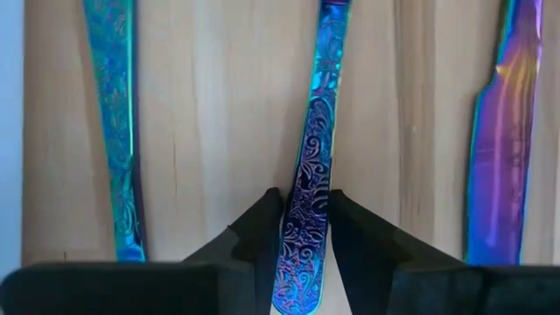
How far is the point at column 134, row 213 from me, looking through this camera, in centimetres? The point at column 134, row 213 sits about 10 centimetres away.
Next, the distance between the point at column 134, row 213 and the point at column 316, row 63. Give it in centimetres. It comes to 8 centimetres.
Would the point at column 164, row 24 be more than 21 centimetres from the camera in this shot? nope
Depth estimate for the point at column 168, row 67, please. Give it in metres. 0.09 metres, roughly.
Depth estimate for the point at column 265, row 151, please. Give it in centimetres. Close to 9 centimetres.
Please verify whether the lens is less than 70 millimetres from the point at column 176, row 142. nope
